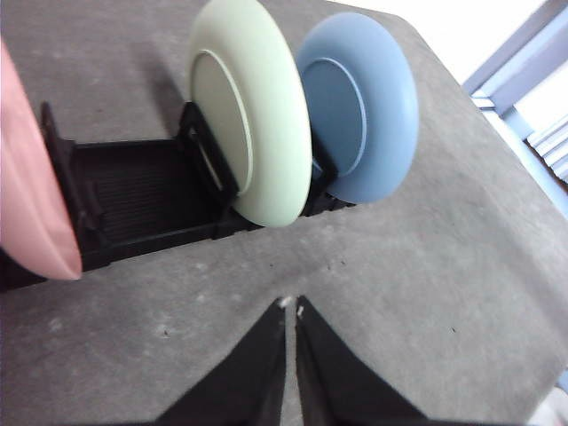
Give the depth of the spot at (54, 367) relative to the camera. Answer in cm. around 28.1 cm
is the spot at (359, 184) further away than 100 cm from cam
True or false? false
Identify whichever of the spot at (100, 18) and the spot at (7, 71) lies farther from the camera. the spot at (100, 18)
Please tell me whether the spot at (238, 293) or the spot at (371, 408) is farther from the camera. the spot at (238, 293)
Kindly provide the distance between the spot at (54, 367) and the spot at (359, 184). Answer in cm. around 30.3 cm
Camera-to-spot at (164, 339) range in cm? around 32.7 cm
The spot at (238, 293) to the spot at (371, 408), how far in cm? around 32.1 cm
